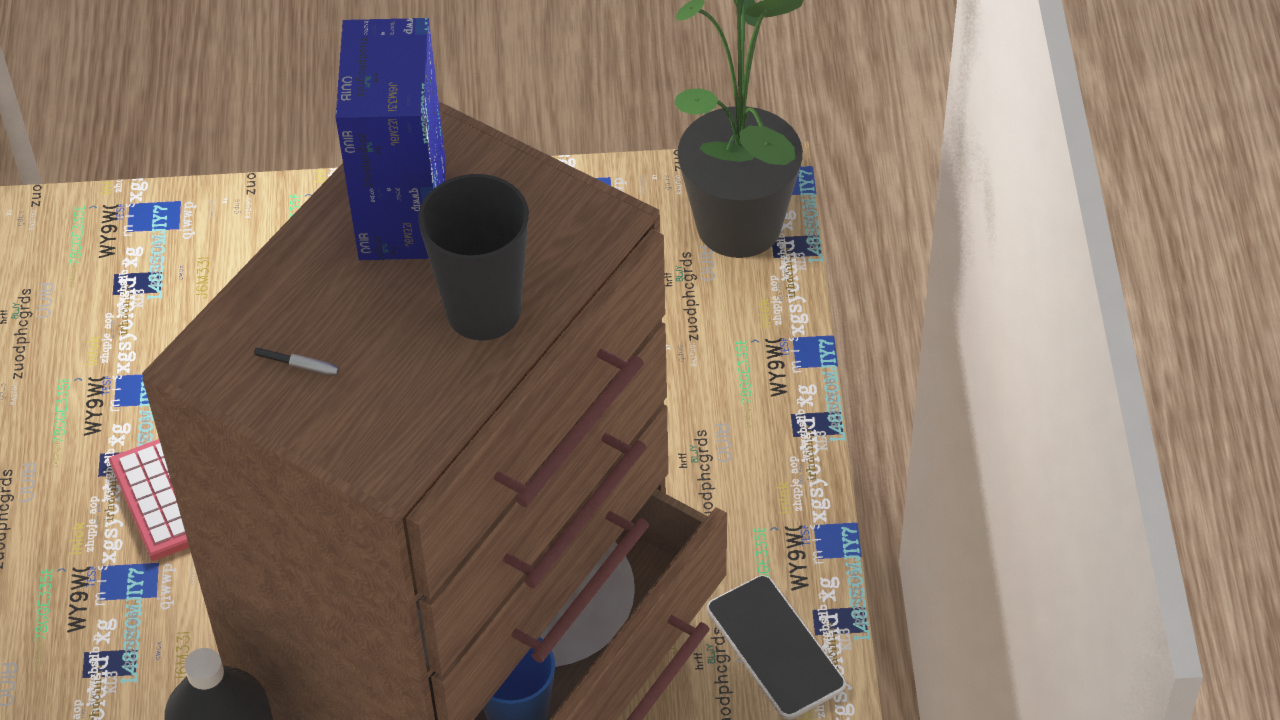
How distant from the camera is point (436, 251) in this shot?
78.01 inches

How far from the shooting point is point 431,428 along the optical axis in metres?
2.021

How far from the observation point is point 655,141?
163.13 inches

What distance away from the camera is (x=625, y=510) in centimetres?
235.4

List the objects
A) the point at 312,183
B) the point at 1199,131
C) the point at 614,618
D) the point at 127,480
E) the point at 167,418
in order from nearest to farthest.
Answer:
1. the point at 167,418
2. the point at 614,618
3. the point at 127,480
4. the point at 312,183
5. the point at 1199,131

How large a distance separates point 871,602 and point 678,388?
0.962 m

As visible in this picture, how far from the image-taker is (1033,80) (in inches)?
93.45

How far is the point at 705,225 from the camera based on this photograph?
2.834 meters

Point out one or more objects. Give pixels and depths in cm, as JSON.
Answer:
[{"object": "phone", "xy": [776, 647], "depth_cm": 256.7}, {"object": "cup", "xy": [473, 230], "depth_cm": 205.9}]

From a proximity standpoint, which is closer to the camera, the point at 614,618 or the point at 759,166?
the point at 614,618

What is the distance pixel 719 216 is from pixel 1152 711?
93.8cm

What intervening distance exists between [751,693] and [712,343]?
0.416 metres

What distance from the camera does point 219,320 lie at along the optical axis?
2087mm

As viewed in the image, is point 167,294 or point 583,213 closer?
point 583,213

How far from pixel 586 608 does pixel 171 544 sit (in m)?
0.453

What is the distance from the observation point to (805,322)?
281.1 cm

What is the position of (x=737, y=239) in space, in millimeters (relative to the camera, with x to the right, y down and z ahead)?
(102, -126, 2831)

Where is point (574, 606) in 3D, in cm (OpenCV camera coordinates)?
(-5.5, 20.6, 226.0)
